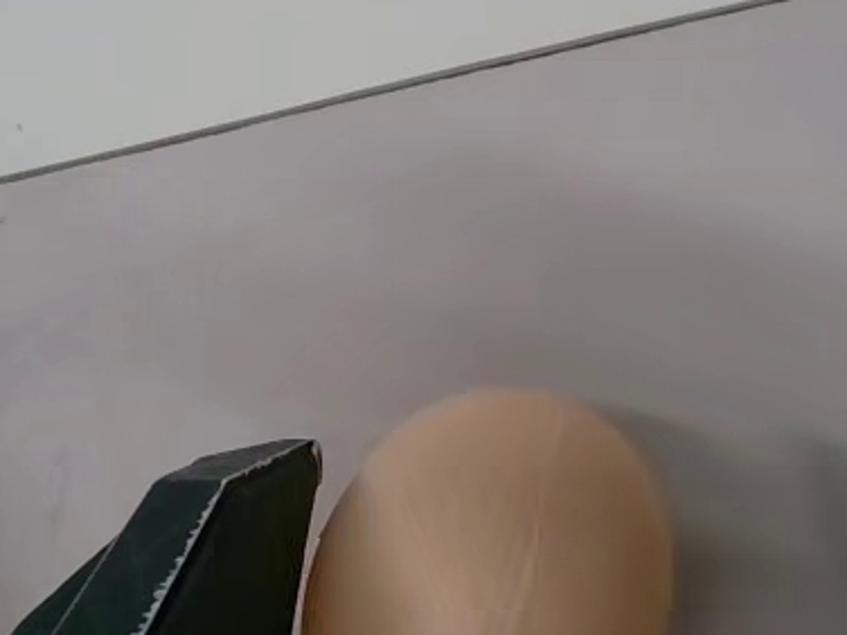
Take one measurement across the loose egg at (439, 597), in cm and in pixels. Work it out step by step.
Real span ≈ 3.8 cm
Edges: (305, 595), (672, 602)
Span in the image = √((672 − 305)² + (602 − 595)²) = 367 px
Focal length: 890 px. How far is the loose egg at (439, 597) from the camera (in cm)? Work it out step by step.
Distance from the camera = focal length × real span / span in the image = 890 × 3.8 / 367 = 9.2 cm
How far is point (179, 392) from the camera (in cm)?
12.5
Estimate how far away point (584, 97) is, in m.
0.146
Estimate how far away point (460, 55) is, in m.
0.148
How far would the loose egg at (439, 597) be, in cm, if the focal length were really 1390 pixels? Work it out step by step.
Distance from the camera = focal length × real span / span in the image = 1390 × 3.8 / 367 = 14.4 cm
